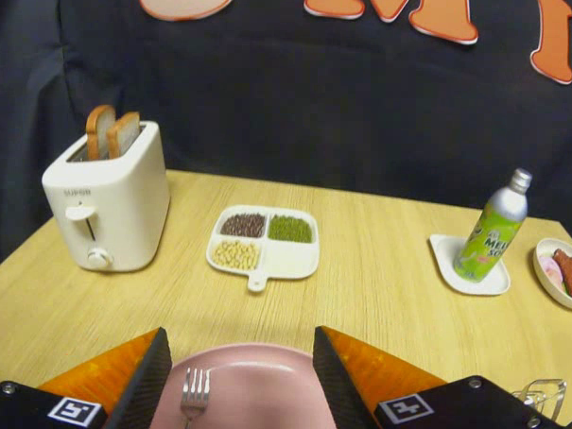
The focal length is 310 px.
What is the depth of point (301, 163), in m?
0.690
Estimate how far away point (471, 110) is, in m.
0.477
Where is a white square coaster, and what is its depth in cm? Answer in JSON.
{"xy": [449, 257], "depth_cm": 41.3}
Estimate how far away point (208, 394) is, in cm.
24.0
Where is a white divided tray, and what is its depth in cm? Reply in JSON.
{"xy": [265, 244], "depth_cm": 44.6}
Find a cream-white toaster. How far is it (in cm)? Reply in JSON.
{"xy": [108, 211], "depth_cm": 32.3}
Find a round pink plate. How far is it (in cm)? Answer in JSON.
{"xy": [262, 423], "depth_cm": 21.5}
